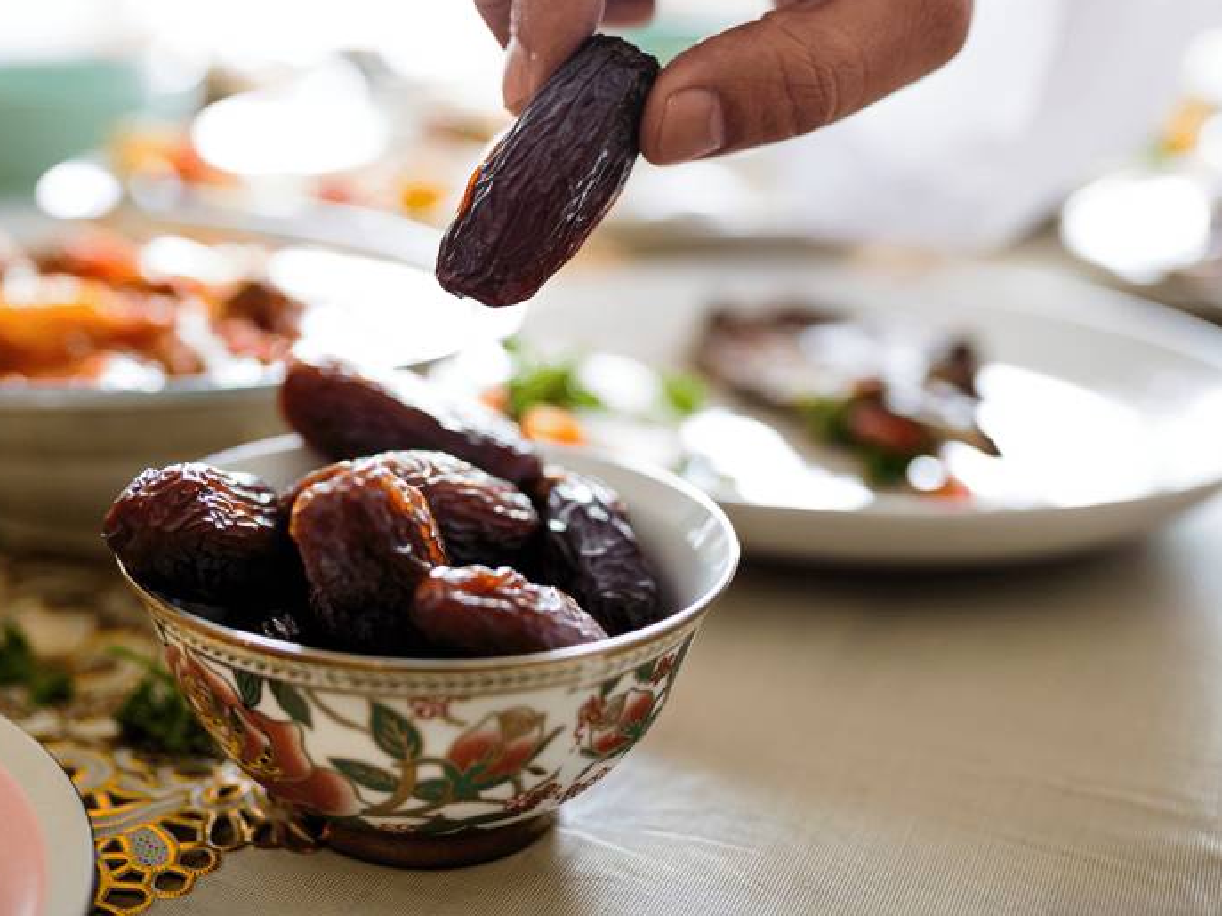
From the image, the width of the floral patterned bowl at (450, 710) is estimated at 0.094 m.
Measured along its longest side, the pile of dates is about 0.098 m.
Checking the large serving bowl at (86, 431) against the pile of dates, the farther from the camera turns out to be the large serving bowl.
